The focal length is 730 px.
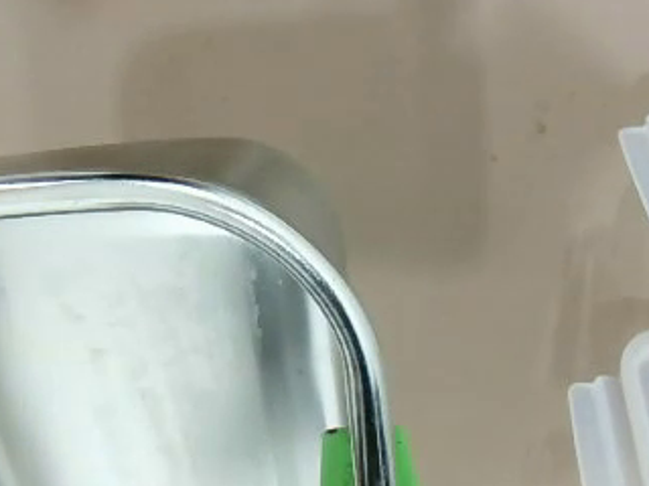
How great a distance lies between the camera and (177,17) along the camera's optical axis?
1.097 ft

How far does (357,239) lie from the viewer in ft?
1.174

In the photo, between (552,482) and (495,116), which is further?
(552,482)

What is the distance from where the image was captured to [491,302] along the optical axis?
0.360 m

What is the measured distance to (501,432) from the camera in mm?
381

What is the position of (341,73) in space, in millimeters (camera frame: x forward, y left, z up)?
(335, -7, 78)

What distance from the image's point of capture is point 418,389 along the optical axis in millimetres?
378

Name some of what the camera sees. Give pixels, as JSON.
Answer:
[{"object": "empty pan", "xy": [19, 418]}]

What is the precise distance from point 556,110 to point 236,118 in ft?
0.493

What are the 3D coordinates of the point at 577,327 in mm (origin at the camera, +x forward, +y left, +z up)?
(359, -128, -42)

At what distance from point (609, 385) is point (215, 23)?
0.240m

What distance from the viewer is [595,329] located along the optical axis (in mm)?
358

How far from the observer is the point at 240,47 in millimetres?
336

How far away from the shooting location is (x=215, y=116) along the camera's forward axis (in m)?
0.347

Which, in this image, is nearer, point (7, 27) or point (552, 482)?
point (7, 27)

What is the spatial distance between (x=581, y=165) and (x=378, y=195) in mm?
98

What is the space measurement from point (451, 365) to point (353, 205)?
0.321 feet
